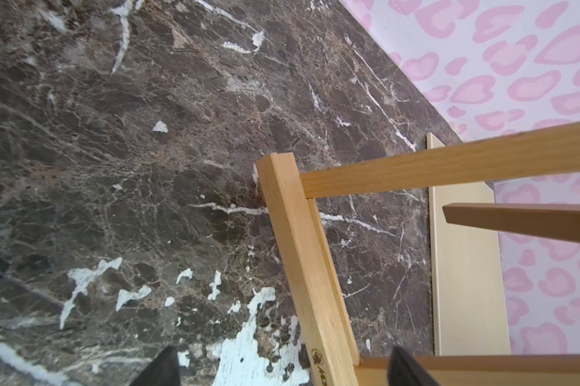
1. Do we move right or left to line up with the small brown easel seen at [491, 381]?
right
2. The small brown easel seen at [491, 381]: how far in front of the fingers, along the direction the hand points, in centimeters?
3 cm
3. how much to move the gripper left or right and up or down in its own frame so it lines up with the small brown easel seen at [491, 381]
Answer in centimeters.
right by 12 cm, down by 7 cm
